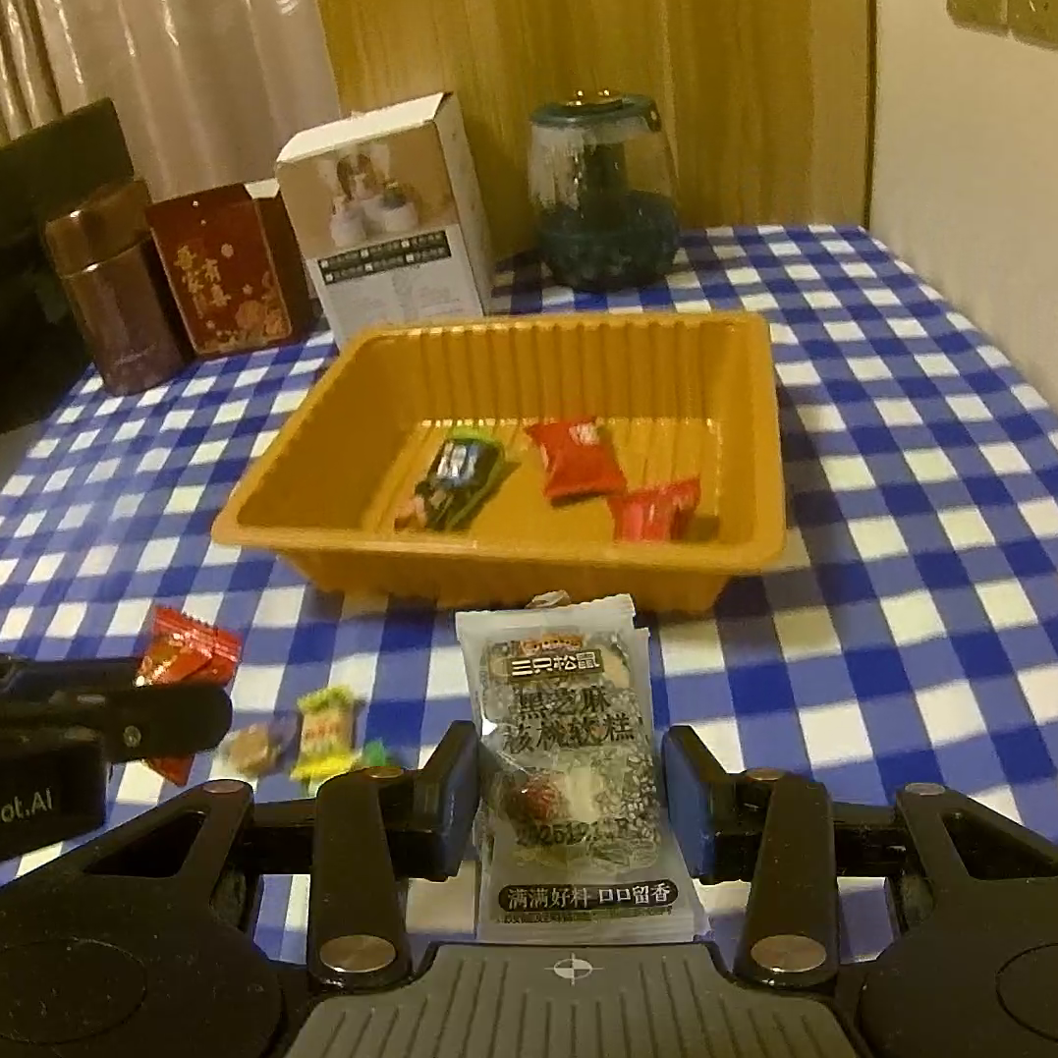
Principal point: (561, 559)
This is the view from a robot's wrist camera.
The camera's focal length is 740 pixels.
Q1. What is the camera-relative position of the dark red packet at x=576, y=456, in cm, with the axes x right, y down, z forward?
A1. 0.1, -6.2, 41.2

